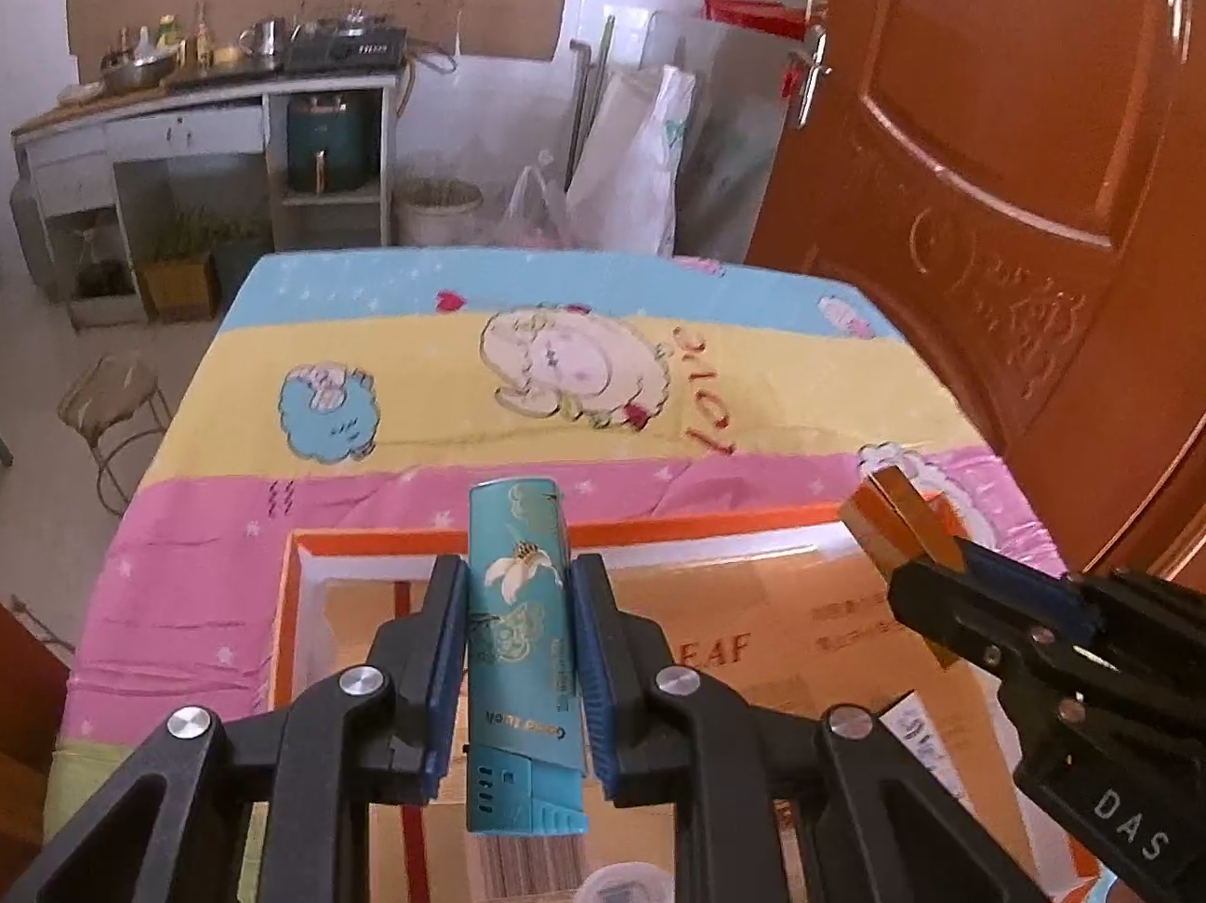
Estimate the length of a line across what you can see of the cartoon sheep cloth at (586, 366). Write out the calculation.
Physical size ≈ 11.2 cm
Edges: (480, 348), (670, 381)
Apparent size = sqrt((670 - 480)^2 + (381 - 348)^2) = 193 px
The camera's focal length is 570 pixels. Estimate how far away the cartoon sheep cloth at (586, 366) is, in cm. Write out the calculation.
Depth = focal length * physical size / apparent size = 570 * 11.2 / 193 = 33.1 cm
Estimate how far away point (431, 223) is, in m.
1.640
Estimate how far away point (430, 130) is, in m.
1.730
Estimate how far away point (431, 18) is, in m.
1.511
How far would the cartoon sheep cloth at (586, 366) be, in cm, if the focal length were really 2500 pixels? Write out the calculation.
Depth = focal length * physical size / apparent size = 2500 * 11.2 / 193 = 145.1 cm
